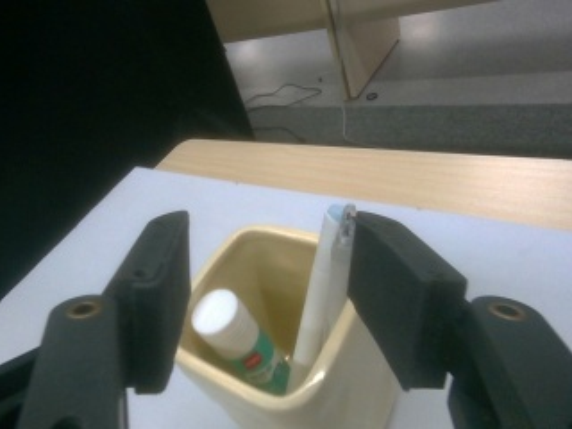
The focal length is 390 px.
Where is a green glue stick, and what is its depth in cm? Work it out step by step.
Location: (226, 328)
Endpoints: (228, 358), (261, 329)
Apparent size = √((261 - 228)² + (358 - 329)²) = 44 px
Real size ≈ 2.2 cm
Depth = focal length × real size / apparent size = 390 × 2.2 / 44 = 19.5 cm
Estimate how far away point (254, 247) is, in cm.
21.5
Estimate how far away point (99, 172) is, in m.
1.33
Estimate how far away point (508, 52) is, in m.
1.59
